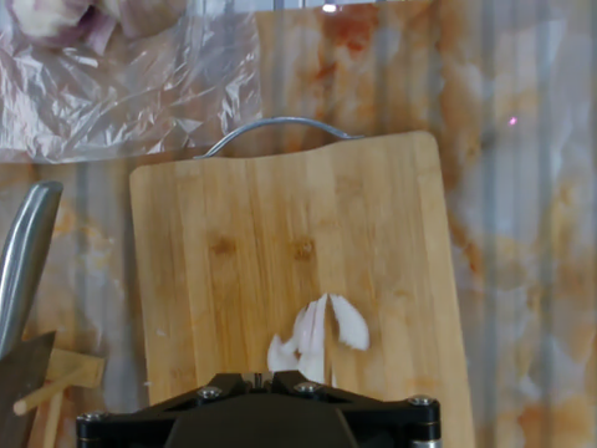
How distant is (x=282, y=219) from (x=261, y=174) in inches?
1.49

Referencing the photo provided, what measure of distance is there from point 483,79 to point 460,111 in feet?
0.097

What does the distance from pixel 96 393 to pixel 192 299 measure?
0.376 feet

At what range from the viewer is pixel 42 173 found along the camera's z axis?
1.488ft

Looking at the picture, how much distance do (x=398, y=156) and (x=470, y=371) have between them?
0.171 meters

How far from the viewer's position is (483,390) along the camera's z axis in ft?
1.419

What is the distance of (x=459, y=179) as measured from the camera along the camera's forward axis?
17.28 inches

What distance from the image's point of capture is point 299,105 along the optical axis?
445mm

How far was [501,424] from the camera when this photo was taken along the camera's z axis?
0.431 metres

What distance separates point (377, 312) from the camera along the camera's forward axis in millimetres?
421

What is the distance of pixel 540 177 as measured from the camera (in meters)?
0.437

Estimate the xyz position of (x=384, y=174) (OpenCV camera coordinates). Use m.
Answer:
(0.064, -0.037, 0.424)

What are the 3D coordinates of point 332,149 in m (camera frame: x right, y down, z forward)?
(0.026, -0.056, 0.427)

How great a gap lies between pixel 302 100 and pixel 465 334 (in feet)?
0.719

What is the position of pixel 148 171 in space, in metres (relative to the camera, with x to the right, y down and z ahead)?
(-0.117, -0.041, 0.433)

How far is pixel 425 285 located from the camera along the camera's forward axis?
420 millimetres

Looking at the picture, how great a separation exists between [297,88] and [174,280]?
17.9cm

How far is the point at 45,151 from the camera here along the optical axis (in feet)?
1.474
